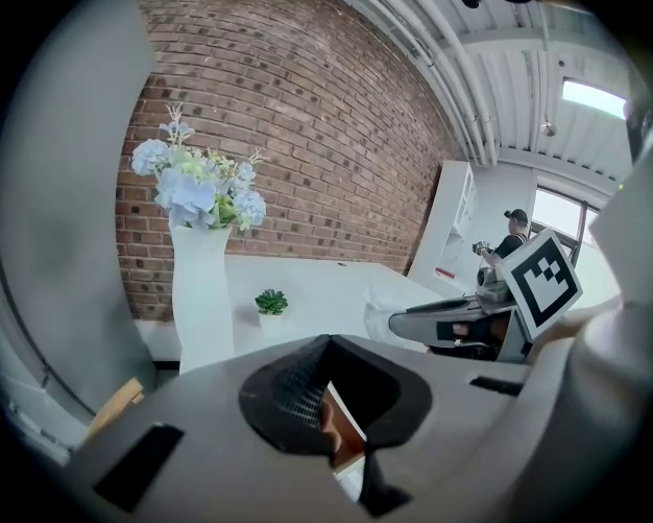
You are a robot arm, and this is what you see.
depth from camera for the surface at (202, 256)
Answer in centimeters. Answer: 15.9cm
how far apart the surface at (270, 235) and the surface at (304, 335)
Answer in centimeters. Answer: 54.2cm
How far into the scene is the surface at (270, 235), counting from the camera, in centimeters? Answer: 74.7cm
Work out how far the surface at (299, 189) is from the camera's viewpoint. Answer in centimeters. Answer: 73.3cm
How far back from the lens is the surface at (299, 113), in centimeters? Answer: 56.9cm
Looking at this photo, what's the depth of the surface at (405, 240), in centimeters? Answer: 142.7cm
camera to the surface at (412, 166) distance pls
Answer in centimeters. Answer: 110.4cm
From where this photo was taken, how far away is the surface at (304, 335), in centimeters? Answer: 35.7cm
